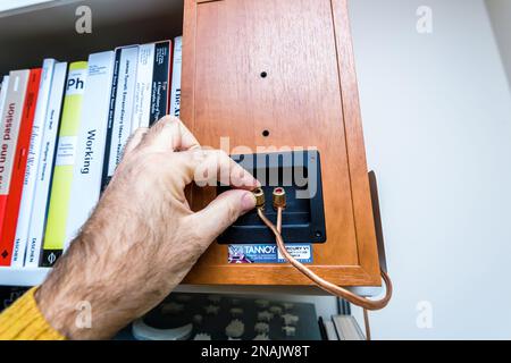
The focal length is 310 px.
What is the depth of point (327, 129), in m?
0.280
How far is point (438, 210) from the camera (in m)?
0.461
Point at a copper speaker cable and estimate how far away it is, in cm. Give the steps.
Location: (317, 278)
Edges: (257, 210), (379, 309)
Size in the image = sqrt((379 - 257)^2 + (309 - 210)^2) = 157 px
Physical size: about 11.7 cm
Distance from the camera = focal length * physical size / size in the image = 310 * 11.7 / 157 = 23.1 cm
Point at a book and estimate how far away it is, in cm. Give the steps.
Location: (32, 163)
Edges: (16, 266), (50, 59)
Size in the image = sqrt((50 - 16)^2 + (266 - 59)^2) = 210 px
Physical size: about 24.2 cm
Distance from the camera = focal length * physical size / size in the image = 310 * 24.2 / 210 = 35.7 cm
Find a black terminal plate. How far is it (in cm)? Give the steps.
Location: (296, 197)
Edges: (258, 243), (310, 150)
Size in the image = sqrt((310 - 258)^2 + (243 - 150)^2) = 107 px
Physical size: about 9.5 cm
Distance from the camera = focal length * physical size / size in the image = 310 * 9.5 / 107 = 27.5 cm
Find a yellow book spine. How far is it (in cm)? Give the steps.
Location: (64, 163)
Edges: (50, 266), (80, 61)
Size in the image = sqrt((80 - 50)^2 + (266 - 61)^2) = 207 px
Physical size: about 23.7 cm
Distance from the camera = focal length * physical size / size in the image = 310 * 23.7 / 207 = 35.5 cm
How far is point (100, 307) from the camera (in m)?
0.231
